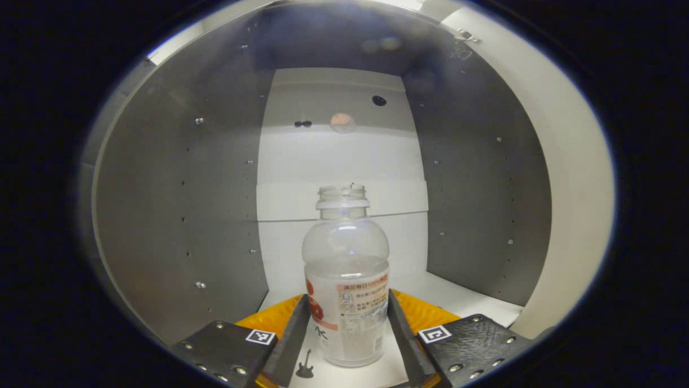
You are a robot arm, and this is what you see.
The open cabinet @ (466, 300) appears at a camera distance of 20.2 centimeters.
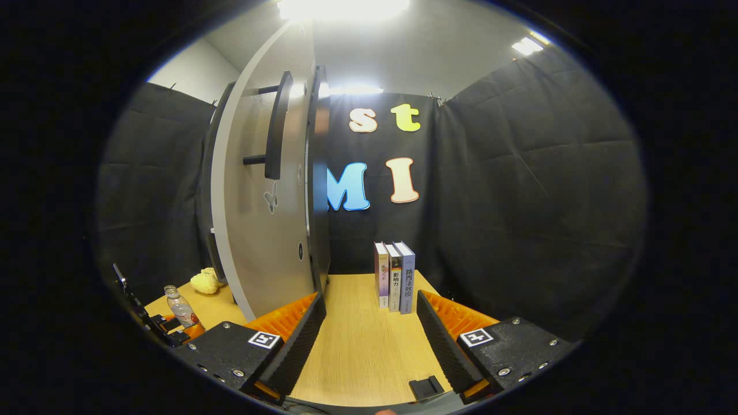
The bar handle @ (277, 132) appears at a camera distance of 14.2 centimeters.
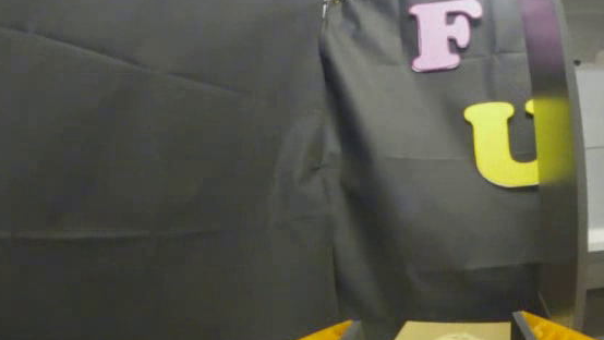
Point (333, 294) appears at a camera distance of 119.2 centimeters.
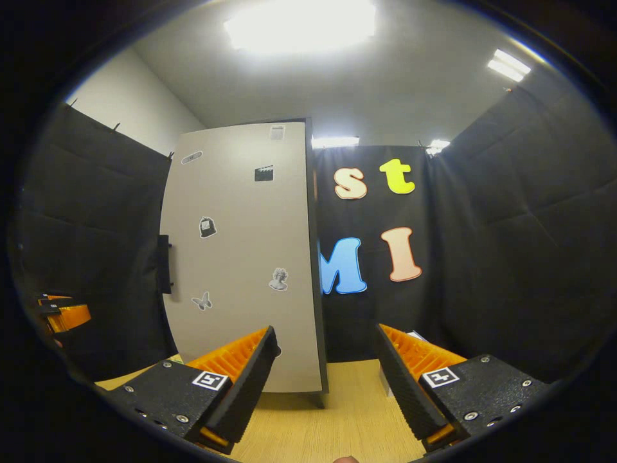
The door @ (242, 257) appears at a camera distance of 38.6 centimeters.
